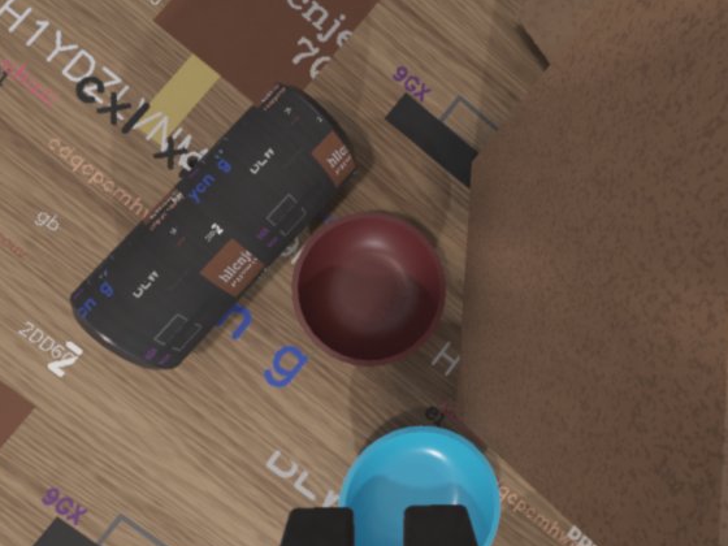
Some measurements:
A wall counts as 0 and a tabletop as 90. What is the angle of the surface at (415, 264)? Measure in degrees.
41

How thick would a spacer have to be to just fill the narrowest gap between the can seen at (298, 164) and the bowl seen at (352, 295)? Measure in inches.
0.2

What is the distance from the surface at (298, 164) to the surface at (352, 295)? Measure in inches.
2.9

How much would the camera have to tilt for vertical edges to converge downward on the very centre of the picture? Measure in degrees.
6

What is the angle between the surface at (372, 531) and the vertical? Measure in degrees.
45

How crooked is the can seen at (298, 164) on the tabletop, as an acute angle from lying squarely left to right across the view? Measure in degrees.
48

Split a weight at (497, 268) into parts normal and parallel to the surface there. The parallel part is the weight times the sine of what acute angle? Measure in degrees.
90

